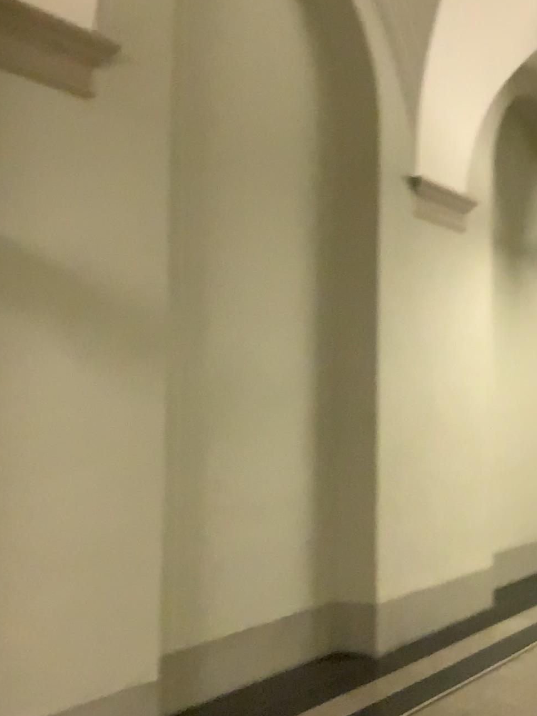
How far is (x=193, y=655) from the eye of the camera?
182 inches

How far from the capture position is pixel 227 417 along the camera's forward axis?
4863 millimetres

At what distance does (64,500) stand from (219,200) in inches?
75.1

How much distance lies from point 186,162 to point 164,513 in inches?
70.8

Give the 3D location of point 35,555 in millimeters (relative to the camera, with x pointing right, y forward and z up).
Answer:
(-901, 3555, -765)

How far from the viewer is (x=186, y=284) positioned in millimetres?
4686

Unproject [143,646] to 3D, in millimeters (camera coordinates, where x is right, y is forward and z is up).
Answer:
(-541, 3978, -1261)

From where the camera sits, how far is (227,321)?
487cm

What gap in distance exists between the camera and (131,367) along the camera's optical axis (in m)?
3.98

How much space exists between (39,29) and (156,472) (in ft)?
6.30

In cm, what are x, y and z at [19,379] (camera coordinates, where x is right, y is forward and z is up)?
(-96, 351, -8)

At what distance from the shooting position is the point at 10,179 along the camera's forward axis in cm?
350

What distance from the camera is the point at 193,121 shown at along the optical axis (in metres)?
4.74

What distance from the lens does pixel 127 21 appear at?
13.0ft

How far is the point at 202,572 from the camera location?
4.69 metres
